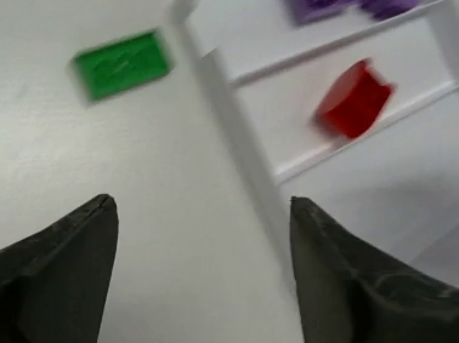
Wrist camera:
Q1. If the camera were rotated 180 degrees about its viewing axis, would the green brick seen at x=111, y=69 appear to the right of the gripper? Format: JSON
A1. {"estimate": "yes"}

Q2. Pushing it away from the image centre, which direction does the green brick seen at x=111, y=69 go: right or left? Format: JSON
A2. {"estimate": "left"}

